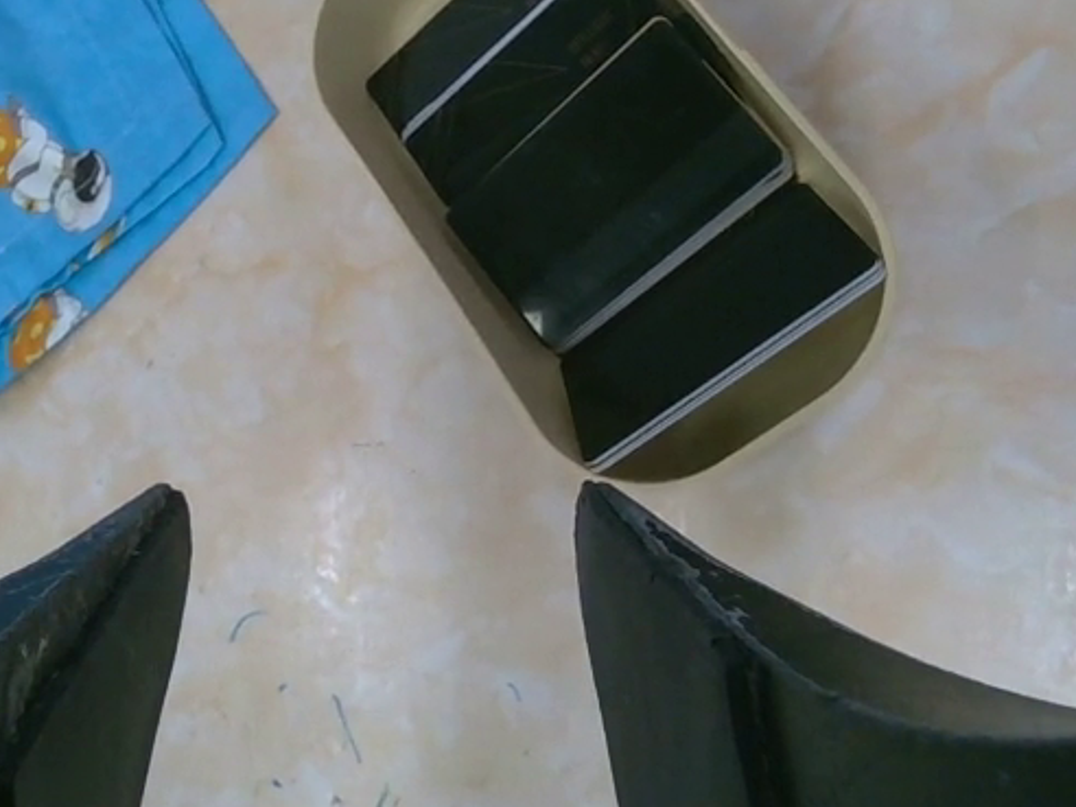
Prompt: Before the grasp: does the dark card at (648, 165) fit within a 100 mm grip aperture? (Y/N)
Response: Y

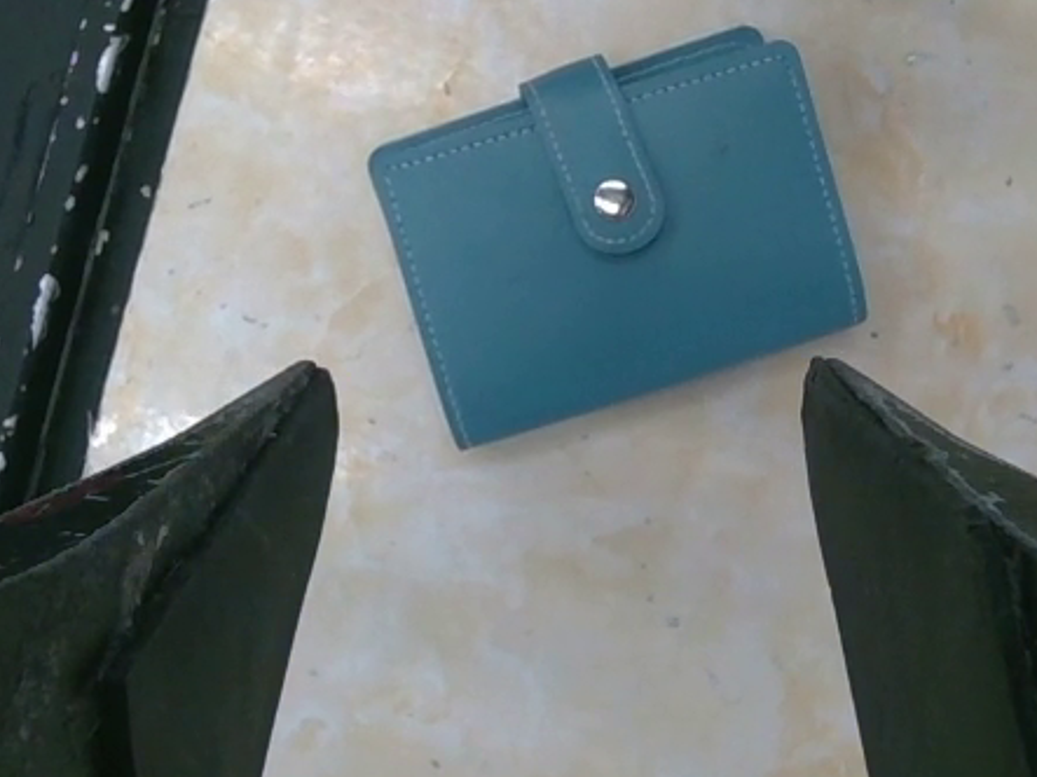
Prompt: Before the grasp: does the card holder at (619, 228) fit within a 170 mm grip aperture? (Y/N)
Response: Y

